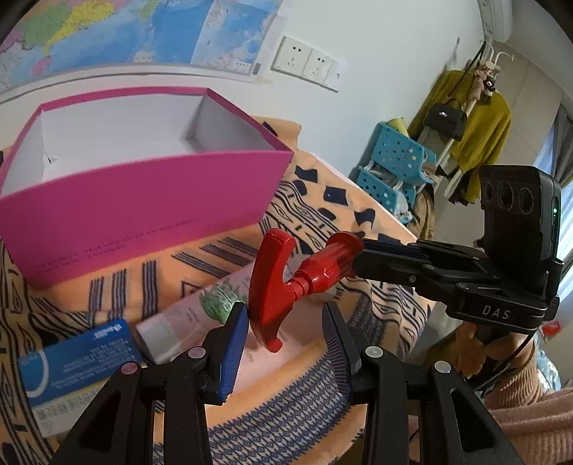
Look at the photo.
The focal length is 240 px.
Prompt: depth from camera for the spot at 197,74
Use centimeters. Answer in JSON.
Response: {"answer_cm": 33.1}

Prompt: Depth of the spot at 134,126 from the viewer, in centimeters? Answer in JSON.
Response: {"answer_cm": 29.3}

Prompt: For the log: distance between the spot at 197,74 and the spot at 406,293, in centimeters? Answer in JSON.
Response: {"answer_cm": 50.4}

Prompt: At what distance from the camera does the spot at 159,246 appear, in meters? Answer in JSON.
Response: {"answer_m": 0.208}

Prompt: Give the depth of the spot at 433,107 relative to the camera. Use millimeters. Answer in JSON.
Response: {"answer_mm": 882}

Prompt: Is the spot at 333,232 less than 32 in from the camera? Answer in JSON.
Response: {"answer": true}

